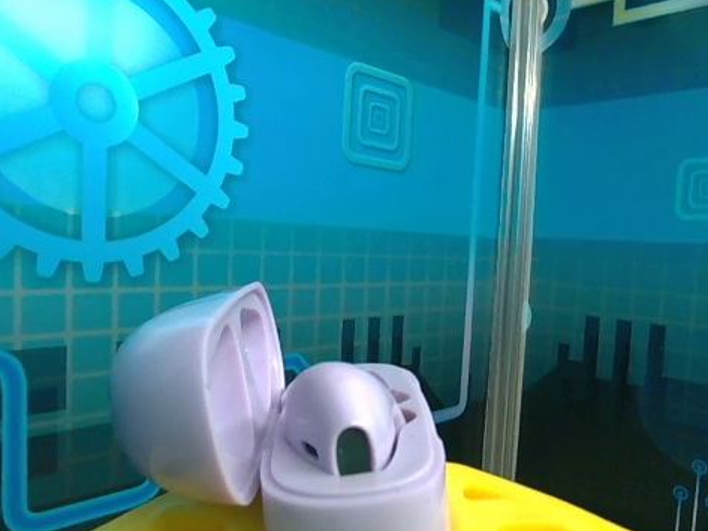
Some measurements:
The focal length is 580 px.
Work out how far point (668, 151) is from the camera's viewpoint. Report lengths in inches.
Approximately 29.0 inches.
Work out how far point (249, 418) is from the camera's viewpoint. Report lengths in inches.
Approximately 2.8 inches.
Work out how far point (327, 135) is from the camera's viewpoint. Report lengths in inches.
Approximately 25.5 inches.
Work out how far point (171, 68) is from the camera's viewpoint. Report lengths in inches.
Approximately 20.5 inches.
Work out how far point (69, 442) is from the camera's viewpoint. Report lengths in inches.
Approximately 18.7 inches.
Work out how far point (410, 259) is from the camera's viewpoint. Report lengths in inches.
Approximately 29.6 inches.
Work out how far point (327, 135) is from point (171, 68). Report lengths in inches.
~7.3 inches
